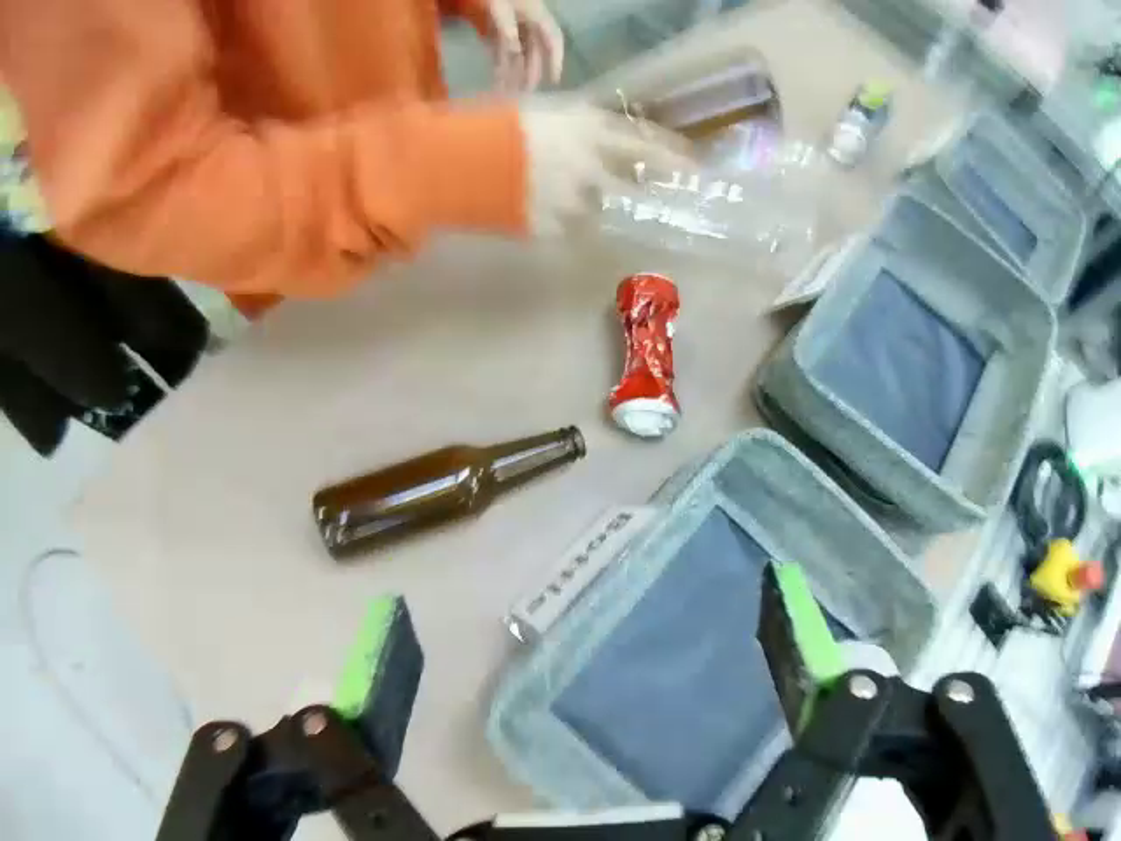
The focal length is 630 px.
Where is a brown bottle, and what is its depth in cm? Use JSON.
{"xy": [442, 486], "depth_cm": 41.9}
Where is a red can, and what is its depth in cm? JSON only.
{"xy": [643, 403], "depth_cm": 46.3}
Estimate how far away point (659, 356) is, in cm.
48.9
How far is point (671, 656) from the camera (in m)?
0.446
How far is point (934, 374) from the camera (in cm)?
57.5
